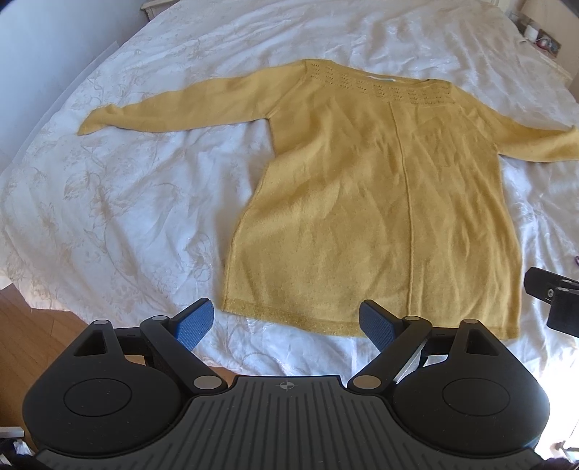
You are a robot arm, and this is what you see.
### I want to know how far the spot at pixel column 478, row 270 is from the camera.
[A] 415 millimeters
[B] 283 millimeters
B

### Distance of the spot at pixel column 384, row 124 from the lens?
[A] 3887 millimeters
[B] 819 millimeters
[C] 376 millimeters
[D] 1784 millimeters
C

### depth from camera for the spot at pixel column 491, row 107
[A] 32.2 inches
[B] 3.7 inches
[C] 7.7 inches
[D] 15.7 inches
D

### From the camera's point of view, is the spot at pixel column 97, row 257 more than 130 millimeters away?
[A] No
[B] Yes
B

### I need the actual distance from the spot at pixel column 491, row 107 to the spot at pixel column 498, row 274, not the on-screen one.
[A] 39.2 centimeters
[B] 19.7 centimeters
A

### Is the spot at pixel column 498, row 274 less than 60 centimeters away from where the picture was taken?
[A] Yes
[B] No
A

